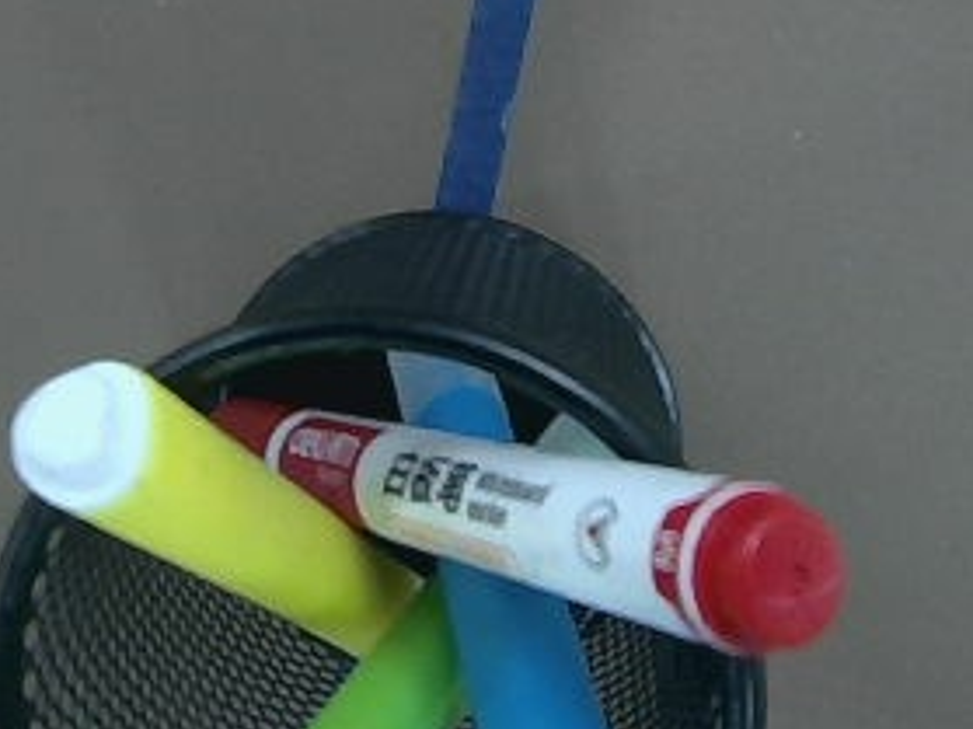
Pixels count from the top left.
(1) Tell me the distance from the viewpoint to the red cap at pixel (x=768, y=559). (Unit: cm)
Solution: 14.4 cm
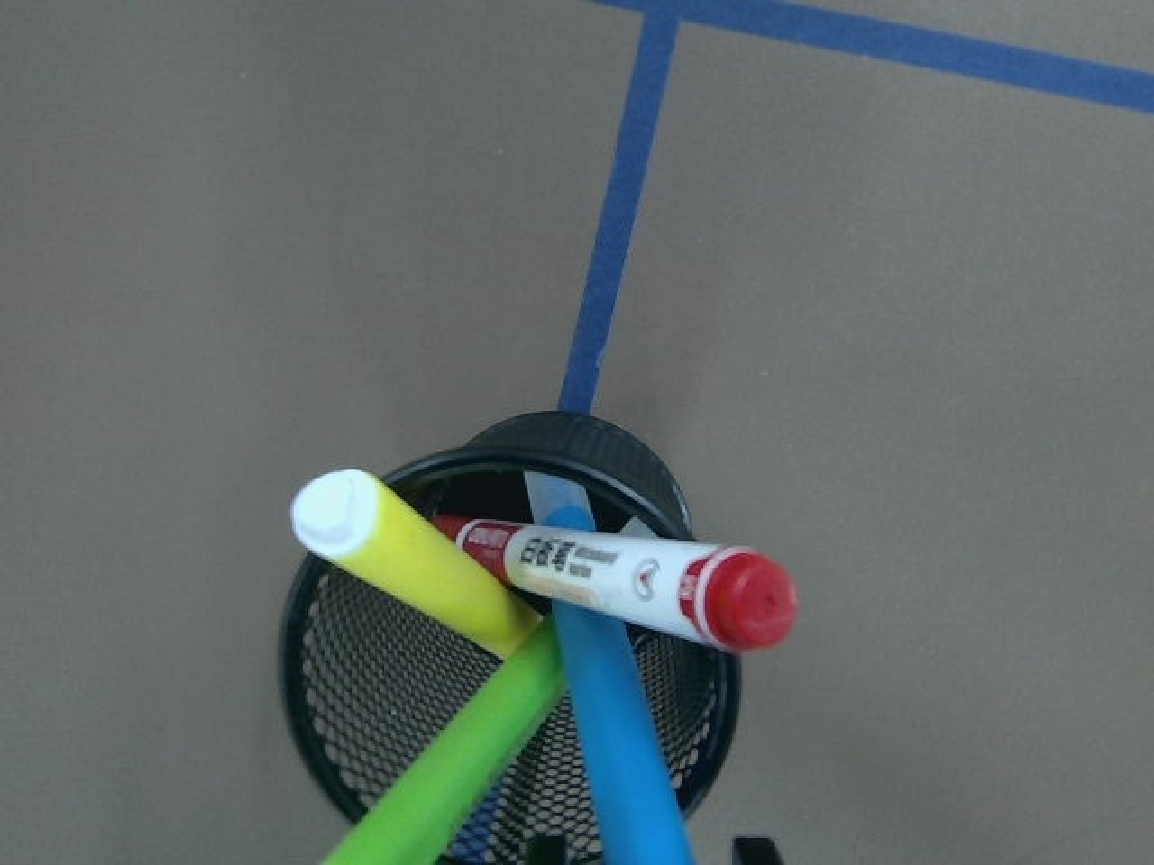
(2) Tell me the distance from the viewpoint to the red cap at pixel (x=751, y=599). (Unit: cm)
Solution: 12.1 cm
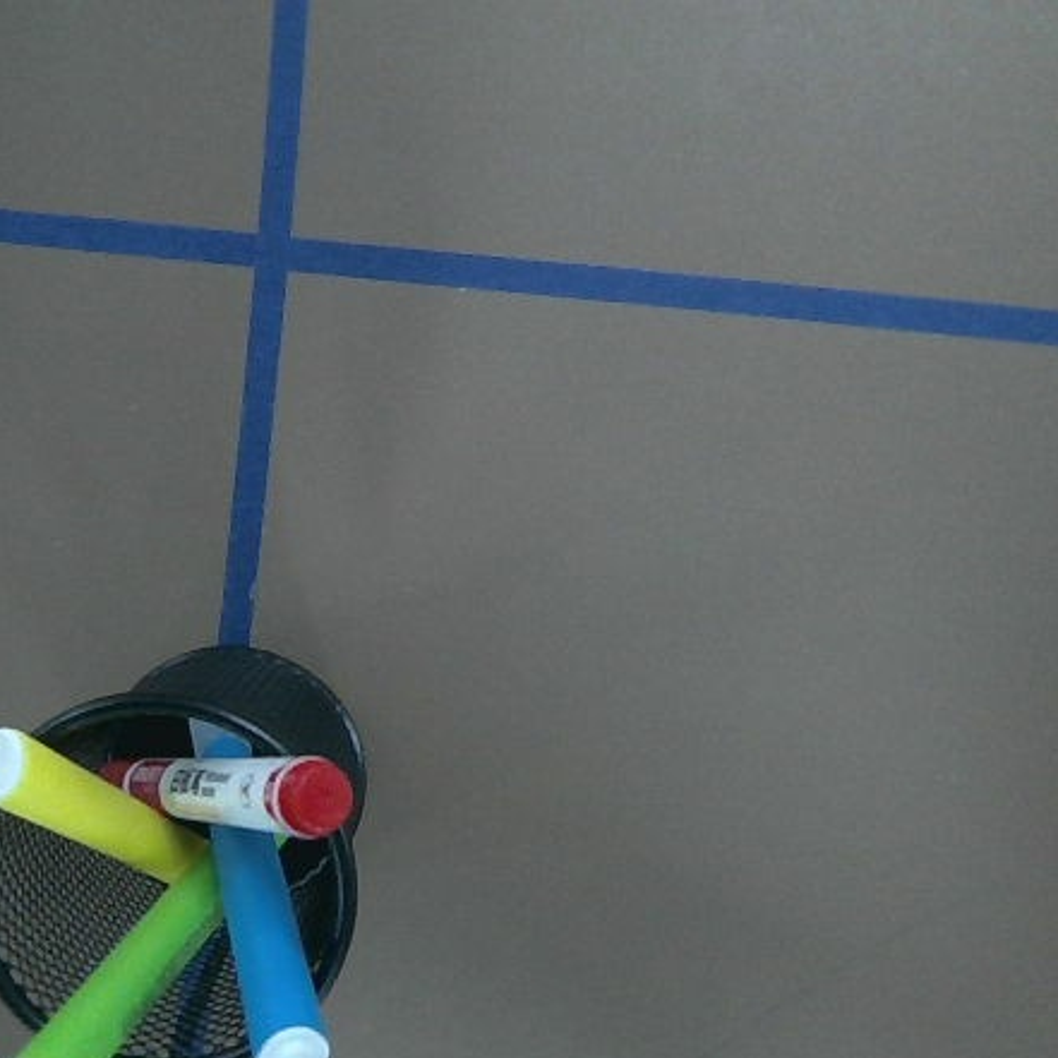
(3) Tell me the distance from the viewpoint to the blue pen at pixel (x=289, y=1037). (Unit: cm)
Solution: 22.2 cm
